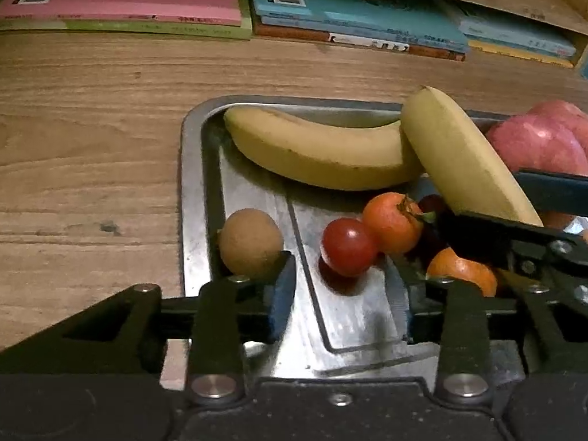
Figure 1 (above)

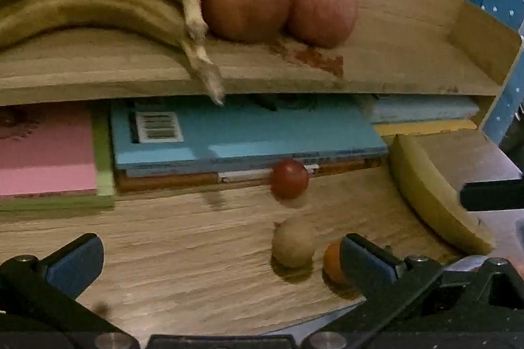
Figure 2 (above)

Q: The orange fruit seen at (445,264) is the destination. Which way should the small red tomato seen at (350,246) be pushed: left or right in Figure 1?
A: Right
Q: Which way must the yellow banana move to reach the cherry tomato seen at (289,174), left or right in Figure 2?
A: Left
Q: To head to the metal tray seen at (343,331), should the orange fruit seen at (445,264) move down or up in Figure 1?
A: Down
